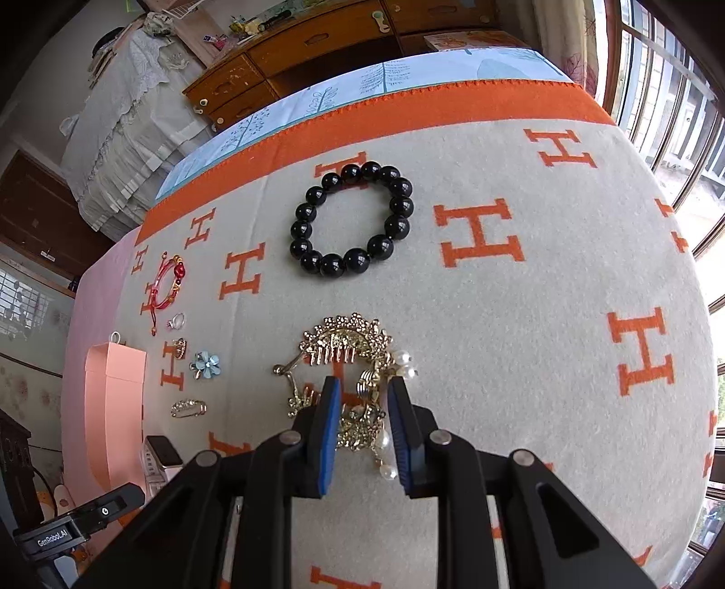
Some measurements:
### Is the surface at (165, 214) nearer the camera than the gold comb seen at (345, 358) is?
No.

### Let me know the depth of the surface at (429, 335). Measure in inches. Just the number.
5.4

### the surface at (335, 390) vs the surface at (457, 267), which is further away
surface at (457, 267)

